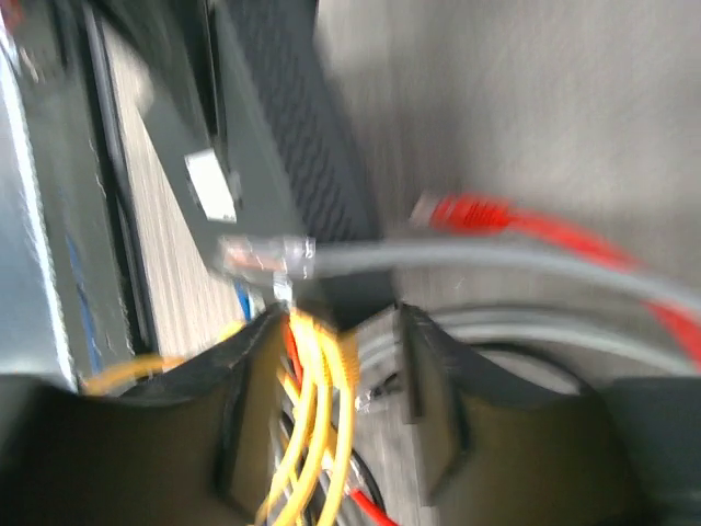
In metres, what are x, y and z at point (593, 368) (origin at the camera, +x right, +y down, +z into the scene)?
(0.103, 0.045, 0.182)

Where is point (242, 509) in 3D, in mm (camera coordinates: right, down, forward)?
(-23, 52, 90)

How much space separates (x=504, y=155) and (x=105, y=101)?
311mm

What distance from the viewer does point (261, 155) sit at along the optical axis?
120 millimetres

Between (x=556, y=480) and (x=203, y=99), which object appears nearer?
(x=556, y=480)

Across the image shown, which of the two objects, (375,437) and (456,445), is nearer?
(456,445)

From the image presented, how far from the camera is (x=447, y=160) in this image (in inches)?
7.85

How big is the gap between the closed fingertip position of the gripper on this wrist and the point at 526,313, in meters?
0.092

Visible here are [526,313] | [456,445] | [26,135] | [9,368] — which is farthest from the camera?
[9,368]

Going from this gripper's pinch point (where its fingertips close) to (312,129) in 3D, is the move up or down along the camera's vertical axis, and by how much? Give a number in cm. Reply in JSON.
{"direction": "up", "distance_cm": 5.6}

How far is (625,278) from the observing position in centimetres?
17.0

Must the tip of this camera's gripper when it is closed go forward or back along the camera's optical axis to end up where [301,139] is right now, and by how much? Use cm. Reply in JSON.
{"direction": "back", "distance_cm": 3.0}

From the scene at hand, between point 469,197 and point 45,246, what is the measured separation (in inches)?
15.90

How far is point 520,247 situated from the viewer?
18.4 cm

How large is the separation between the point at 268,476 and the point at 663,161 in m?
0.174

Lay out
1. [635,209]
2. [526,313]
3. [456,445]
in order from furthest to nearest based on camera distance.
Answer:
[526,313], [635,209], [456,445]

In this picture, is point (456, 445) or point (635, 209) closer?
point (456, 445)

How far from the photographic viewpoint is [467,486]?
0.070 meters

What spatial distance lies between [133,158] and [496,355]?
0.946ft

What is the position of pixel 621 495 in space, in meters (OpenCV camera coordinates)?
(0.023, 0.020, 0.036)

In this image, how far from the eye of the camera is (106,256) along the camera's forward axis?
361 millimetres

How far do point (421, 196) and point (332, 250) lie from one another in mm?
95

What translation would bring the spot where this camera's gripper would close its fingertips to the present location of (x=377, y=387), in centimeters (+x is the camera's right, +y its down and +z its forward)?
(1.7, 5.3, 9.3)

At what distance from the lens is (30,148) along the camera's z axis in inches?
15.32

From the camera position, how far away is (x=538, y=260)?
0.184 metres

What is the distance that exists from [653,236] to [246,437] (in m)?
0.163

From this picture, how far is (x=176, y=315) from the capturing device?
32.6 centimetres
